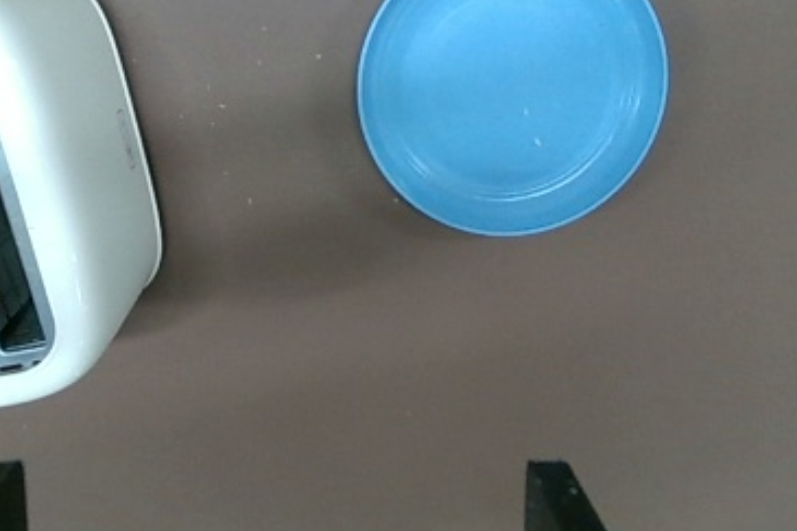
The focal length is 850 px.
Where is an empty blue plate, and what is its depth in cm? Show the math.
Position in the image: (509, 79)
Endpoints: (357, 83), (669, 83)
Apparent size = 669 - 357 = 312 px
Physical size ≈ 19.9 cm
Depth = focal length * physical size / apparent size = 850 * 19.9 / 312 = 54.2 cm
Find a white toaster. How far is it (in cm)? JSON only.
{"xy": [51, 62], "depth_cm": 43.4}
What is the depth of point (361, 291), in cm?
60.0
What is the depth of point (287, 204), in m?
0.584
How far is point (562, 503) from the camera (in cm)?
13.0
